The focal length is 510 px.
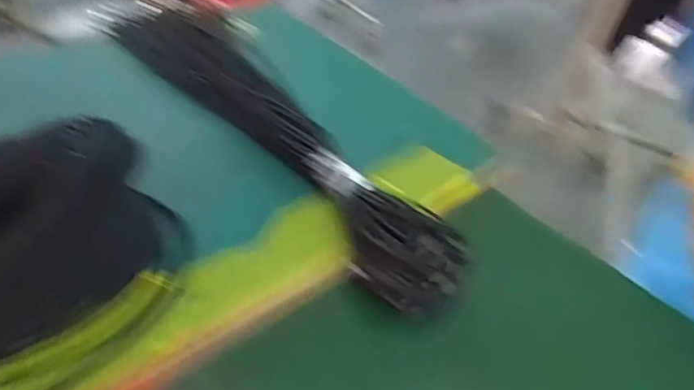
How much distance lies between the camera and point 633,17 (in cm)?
193.0

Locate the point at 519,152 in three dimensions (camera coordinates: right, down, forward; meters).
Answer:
(0.698, -0.173, 2.101)

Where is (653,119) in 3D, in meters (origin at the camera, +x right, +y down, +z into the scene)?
(1.174, -0.291, 2.019)

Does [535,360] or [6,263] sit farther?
[535,360]

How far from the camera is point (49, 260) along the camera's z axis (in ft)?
1.38

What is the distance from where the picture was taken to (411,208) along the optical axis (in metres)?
0.56

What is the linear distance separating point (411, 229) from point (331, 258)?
0.09 metres

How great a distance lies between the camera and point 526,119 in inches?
84.90

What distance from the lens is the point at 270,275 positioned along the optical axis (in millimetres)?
503

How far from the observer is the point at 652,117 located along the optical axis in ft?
6.62

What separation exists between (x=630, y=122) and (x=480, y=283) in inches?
66.17

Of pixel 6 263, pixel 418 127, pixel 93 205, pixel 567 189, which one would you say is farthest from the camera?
pixel 567 189

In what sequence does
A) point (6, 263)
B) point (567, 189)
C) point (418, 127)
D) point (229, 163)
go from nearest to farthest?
point (6, 263)
point (229, 163)
point (418, 127)
point (567, 189)

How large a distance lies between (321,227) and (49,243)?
0.26 metres

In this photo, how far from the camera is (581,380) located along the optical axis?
62.2 centimetres

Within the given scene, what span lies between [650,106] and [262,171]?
1.76 m

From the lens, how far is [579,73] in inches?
81.31

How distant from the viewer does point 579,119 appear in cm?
206.4

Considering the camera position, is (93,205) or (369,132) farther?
(369,132)

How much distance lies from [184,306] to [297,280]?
0.11m

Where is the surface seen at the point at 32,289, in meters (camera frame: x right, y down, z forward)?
(-0.271, 0.082, 0.420)

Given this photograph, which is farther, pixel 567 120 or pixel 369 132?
pixel 567 120

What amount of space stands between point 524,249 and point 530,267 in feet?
0.08
